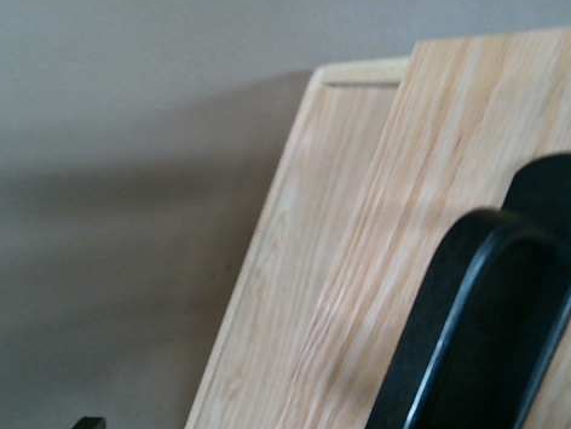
Prompt: So is the handle at pixel <453, 318> left of the fingers, or right of them? Format: JSON
Response: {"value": "right"}

Prompt: On the wrist camera, does the arm need to shift up or down to be pointed dead at the handle at pixel <453, 318>? Format: JSON
Response: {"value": "up"}

